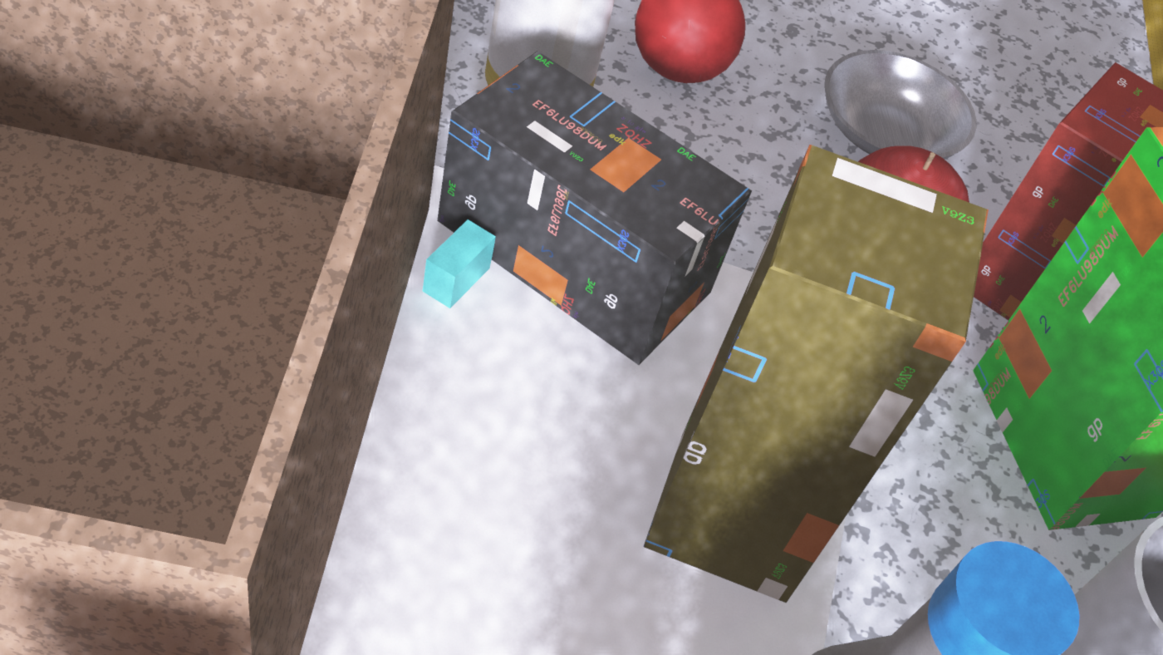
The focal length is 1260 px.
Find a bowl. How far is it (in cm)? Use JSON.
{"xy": [898, 104], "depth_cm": 76.9}
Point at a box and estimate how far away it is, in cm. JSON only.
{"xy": [589, 203], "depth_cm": 56.4}
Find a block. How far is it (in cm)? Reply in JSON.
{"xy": [458, 263], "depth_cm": 59.8}
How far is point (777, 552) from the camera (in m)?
0.518
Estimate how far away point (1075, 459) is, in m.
0.574
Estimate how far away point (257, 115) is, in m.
0.602
